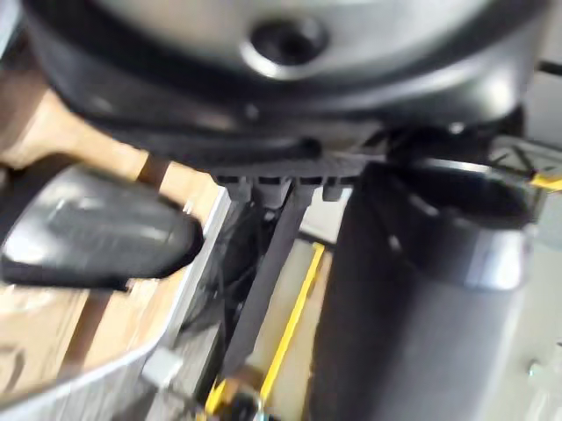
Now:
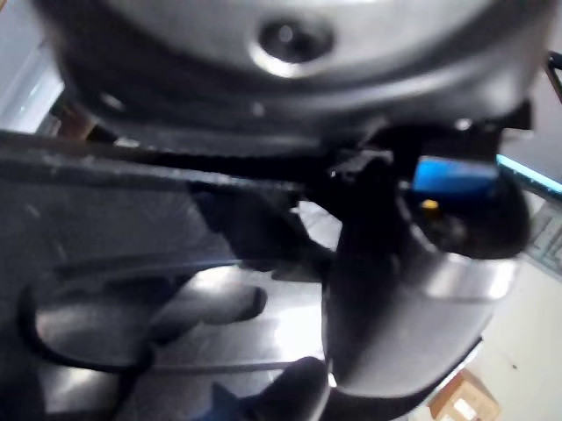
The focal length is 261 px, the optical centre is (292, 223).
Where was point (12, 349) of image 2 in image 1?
out of view
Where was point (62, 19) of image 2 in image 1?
on the gripper
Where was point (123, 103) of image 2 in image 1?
on the gripper
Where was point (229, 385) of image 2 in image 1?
out of view
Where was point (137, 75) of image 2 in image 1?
on the gripper
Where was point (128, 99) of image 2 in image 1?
on the gripper
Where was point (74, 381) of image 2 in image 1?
out of view
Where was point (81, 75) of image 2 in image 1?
on the gripper
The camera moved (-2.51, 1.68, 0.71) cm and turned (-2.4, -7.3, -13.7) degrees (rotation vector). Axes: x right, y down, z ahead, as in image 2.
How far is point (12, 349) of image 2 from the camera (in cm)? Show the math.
In image 1: out of view, so can't triangulate
Depth by eye ≈ 8.8 cm
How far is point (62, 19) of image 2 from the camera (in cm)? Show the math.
In image 1: it moves with the camera, so can't triangulate
Depth by eye ≈ 3.7 cm
